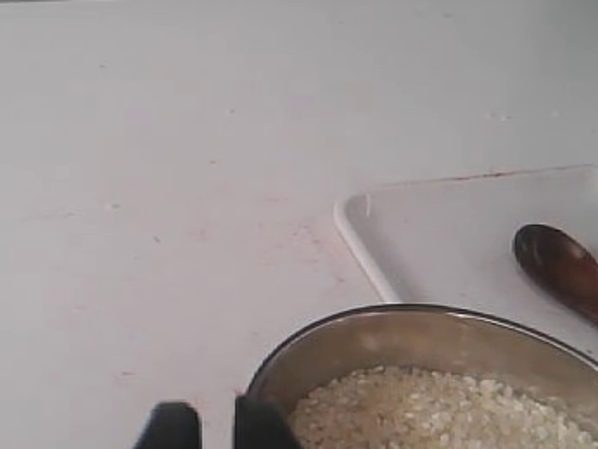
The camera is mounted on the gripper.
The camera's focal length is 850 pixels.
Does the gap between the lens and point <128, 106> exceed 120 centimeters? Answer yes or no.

no

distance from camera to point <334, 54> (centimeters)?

Looks like 71.4 centimeters.

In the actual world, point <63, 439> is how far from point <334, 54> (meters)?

Estimated: 0.441 meters.

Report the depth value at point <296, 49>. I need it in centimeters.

71.5 centimeters.

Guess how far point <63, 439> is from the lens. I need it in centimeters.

Depth: 36.5 centimeters.

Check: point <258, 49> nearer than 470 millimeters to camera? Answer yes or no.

no

